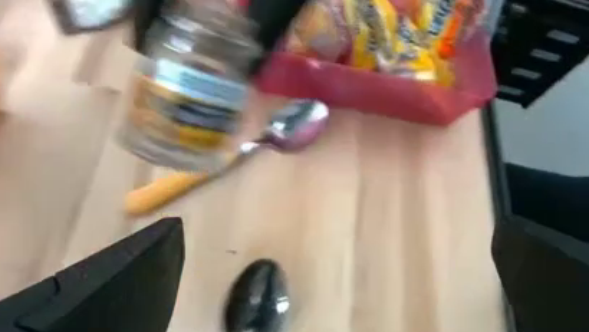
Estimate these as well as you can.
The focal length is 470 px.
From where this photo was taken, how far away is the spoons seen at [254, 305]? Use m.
0.334
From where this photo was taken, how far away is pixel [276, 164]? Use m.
0.417
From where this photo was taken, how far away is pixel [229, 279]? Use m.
0.361
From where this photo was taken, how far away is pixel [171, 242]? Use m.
0.098
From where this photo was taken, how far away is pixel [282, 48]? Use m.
0.397
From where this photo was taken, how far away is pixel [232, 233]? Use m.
0.379
